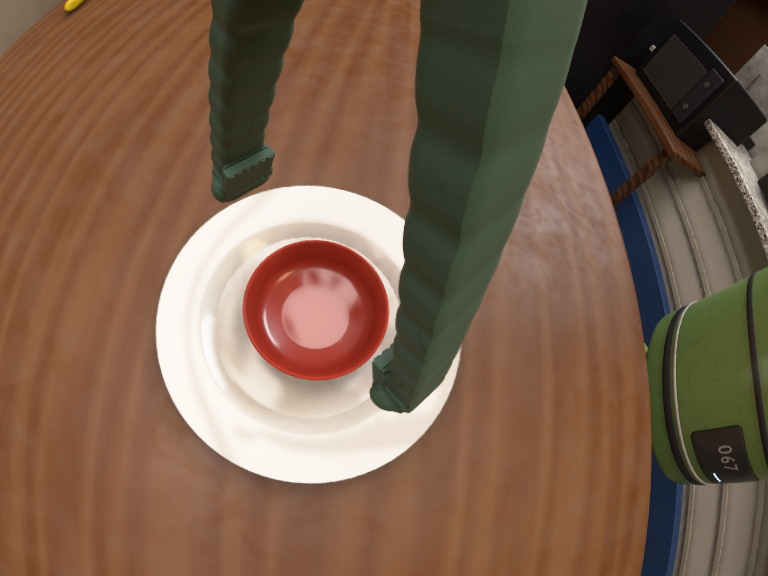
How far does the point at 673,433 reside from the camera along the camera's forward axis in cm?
36.7

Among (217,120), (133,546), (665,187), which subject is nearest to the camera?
(217,120)

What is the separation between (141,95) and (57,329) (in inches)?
13.44

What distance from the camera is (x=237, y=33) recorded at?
8.4 centimetres

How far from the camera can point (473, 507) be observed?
0.279m

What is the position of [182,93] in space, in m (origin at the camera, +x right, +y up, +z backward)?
(-0.281, 0.271, -0.378)

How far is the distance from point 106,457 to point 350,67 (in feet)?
1.910

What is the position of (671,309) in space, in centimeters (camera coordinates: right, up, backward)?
(119.5, -8.9, -110.9)

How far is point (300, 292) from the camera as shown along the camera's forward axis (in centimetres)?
30.7

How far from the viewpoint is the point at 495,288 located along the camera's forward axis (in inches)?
14.57

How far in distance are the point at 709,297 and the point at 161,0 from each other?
1223 millimetres

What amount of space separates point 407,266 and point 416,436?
23.2 centimetres

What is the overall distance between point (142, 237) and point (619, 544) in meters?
0.664

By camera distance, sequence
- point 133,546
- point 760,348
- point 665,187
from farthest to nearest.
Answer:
point 665,187, point 760,348, point 133,546

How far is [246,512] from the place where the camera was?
237mm

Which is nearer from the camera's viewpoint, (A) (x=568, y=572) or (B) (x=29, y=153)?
(A) (x=568, y=572)

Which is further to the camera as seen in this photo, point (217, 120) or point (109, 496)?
point (109, 496)

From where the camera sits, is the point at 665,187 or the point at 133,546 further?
the point at 665,187

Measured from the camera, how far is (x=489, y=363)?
13.24 inches

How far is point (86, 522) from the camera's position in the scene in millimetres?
186

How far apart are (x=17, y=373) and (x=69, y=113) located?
38.3cm

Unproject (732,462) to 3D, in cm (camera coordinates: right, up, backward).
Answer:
(48.7, -24.4, -26.7)

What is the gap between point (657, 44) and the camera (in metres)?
1.008
